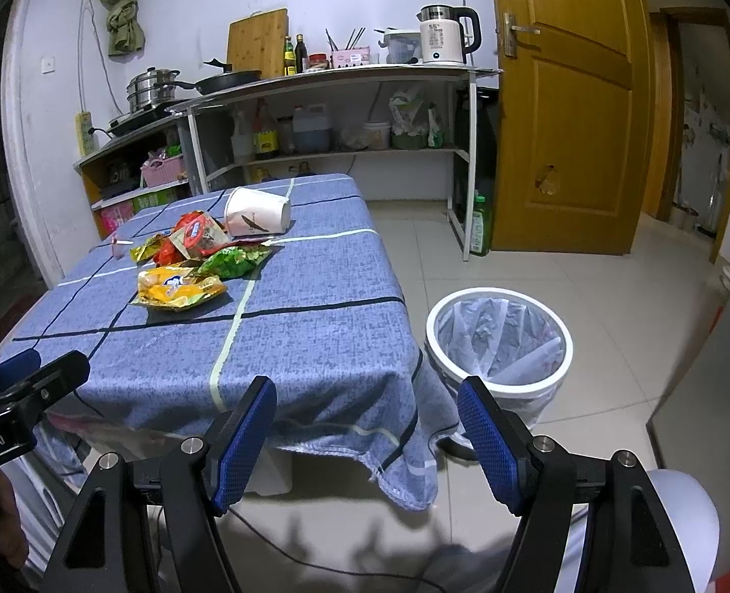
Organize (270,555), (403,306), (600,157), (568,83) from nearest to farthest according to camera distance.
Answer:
(403,306) → (270,555) → (568,83) → (600,157)

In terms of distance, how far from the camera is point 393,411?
0.221 m

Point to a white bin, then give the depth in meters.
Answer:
(499, 348), 0.568 meters

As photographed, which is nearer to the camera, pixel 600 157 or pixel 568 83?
pixel 568 83

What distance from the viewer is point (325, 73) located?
81.4cm

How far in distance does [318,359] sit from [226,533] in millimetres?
500

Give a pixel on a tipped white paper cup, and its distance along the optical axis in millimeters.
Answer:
(257, 213), 398 millimeters

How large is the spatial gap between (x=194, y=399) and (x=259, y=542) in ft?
1.398

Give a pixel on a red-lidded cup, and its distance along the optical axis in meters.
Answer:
[194,229], 0.354 meters

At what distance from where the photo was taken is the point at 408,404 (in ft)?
0.718

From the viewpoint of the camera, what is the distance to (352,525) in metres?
0.449

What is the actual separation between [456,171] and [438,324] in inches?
42.18

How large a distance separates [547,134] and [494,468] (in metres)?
1.266

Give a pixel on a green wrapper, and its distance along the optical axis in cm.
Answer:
[232,261], 31.1 cm

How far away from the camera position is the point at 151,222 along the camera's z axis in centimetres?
56.9

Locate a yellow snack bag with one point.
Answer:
(179, 287)

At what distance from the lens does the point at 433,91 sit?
114.1cm

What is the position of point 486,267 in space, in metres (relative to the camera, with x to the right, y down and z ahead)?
(0.459, -0.113, 1.126)

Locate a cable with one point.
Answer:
[316, 566]

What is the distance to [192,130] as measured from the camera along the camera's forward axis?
928mm

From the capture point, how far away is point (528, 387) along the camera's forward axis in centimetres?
36.2

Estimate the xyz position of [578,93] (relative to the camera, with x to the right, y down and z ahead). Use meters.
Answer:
(0.820, -0.789, 0.802)

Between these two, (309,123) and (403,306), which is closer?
(403,306)
